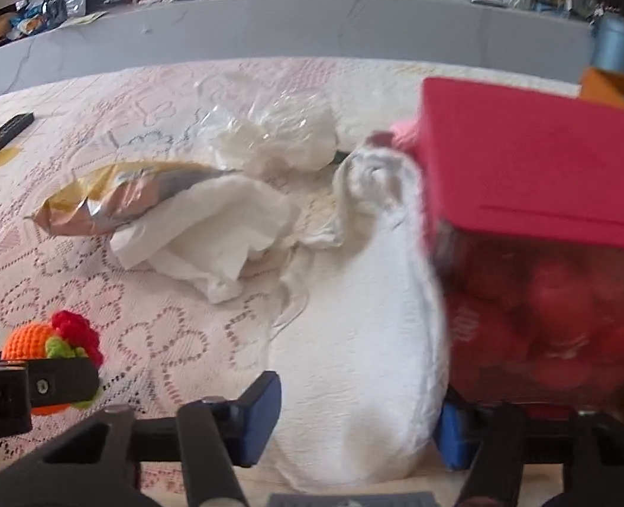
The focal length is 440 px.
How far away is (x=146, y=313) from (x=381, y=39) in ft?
5.060

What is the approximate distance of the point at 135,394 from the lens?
0.204m

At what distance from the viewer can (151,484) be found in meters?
0.159

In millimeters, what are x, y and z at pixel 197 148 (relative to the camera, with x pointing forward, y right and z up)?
(380, -102, 94)

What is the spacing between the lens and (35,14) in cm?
159.1

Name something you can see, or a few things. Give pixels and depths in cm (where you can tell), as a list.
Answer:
- white towel [360, 351]
- red-lidded box [555, 173]: 13.1 cm

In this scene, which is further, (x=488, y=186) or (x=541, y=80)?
(x=541, y=80)

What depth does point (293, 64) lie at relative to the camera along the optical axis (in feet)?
1.727

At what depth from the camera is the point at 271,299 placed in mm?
246

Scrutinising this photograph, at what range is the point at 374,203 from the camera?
0.623 feet

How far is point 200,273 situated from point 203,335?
0.118 ft

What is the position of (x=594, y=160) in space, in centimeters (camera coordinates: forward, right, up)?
(13.8, 10.3, 3.6)

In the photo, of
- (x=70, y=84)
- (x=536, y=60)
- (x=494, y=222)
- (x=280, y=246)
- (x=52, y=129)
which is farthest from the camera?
(x=536, y=60)

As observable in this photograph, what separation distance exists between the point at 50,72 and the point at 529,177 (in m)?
2.200

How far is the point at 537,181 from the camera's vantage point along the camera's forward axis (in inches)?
4.99

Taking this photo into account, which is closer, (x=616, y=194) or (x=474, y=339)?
(x=616, y=194)

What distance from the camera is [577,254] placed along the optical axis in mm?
114

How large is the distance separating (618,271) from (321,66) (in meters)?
0.473
